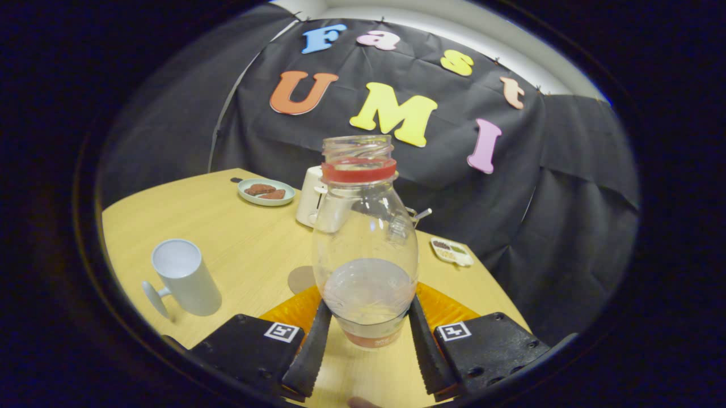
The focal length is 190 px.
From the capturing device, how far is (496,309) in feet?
1.07

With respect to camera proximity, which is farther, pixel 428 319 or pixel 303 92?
pixel 303 92

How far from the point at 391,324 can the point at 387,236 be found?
7.7 centimetres

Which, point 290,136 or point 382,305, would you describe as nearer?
point 382,305

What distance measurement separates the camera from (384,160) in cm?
8.3

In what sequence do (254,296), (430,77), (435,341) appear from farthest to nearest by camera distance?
(430,77), (254,296), (435,341)

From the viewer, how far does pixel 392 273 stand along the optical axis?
3.52 inches

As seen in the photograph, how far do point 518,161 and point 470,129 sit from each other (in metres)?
0.34

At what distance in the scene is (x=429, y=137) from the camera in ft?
2.34

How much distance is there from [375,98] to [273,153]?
547 mm

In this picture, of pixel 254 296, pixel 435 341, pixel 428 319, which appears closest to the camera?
pixel 435 341

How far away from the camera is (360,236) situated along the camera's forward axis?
8.4 centimetres

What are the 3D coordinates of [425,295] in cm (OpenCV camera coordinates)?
(3.9, 6.7, 11.3)

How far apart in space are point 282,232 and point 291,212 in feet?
0.36

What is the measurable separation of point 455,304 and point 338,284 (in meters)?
0.07

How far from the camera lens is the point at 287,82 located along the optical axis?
0.66 m

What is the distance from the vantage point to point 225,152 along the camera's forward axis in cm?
75.3

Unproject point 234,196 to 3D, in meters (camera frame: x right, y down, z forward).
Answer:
(-0.411, -0.052, 0.461)

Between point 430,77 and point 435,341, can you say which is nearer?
point 435,341

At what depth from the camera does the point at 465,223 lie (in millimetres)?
796

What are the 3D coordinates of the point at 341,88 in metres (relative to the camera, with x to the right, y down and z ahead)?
(-0.127, -0.649, 0.673)

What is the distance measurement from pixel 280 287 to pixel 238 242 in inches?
5.97

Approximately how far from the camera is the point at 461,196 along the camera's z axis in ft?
2.51
